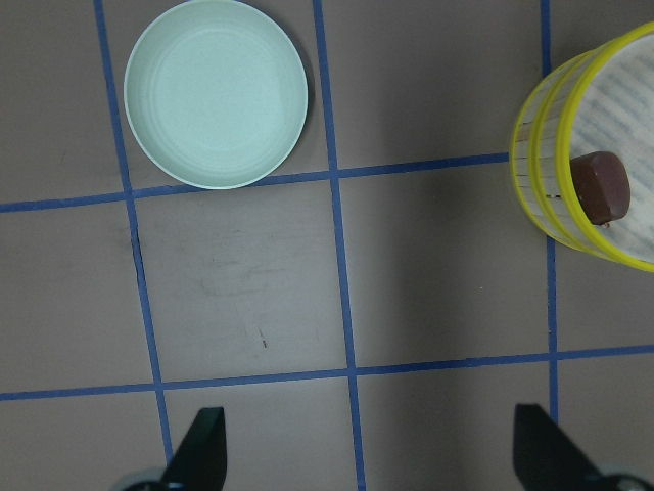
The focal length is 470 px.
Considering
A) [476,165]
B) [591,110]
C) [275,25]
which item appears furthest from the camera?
[476,165]

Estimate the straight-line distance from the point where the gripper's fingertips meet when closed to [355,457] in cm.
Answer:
48.3

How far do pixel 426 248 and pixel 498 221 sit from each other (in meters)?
0.087

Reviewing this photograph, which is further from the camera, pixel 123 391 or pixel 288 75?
pixel 123 391

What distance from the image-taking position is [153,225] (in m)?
0.559

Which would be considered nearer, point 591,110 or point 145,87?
point 591,110

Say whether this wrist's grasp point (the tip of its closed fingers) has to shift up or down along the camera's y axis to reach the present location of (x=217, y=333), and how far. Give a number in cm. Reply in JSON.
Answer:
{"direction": "down", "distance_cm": 5.1}

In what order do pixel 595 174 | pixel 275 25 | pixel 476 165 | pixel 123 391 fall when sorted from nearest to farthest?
pixel 595 174, pixel 275 25, pixel 476 165, pixel 123 391

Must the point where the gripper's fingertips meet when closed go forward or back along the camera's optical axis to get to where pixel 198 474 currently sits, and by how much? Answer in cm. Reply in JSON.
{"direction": "back", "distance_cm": 4.2}

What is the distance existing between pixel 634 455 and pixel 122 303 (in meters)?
0.658

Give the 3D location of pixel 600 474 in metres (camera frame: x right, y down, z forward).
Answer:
(0.065, 0.056, 0.114)

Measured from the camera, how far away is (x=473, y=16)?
20.08 inches

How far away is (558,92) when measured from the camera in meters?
0.441

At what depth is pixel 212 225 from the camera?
556mm

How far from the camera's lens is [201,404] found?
59.2 centimetres

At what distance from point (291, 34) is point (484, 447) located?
54.1 cm

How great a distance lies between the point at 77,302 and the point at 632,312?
665mm

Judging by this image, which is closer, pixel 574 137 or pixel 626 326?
pixel 574 137

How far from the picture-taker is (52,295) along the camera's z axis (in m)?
0.577

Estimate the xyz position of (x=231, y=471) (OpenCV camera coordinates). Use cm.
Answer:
(-12.8, 29.0, 60.5)

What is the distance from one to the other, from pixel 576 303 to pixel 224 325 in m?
0.420

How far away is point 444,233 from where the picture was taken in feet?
1.796

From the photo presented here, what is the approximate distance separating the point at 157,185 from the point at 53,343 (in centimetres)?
24.2

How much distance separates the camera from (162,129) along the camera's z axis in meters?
0.534

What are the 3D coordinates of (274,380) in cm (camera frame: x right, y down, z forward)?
(-7.0, 16.7, 58.4)

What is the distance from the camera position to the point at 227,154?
21.22 inches

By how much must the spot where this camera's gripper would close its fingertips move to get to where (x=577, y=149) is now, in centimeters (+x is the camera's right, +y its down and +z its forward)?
(21.9, -14.7, 28.1)
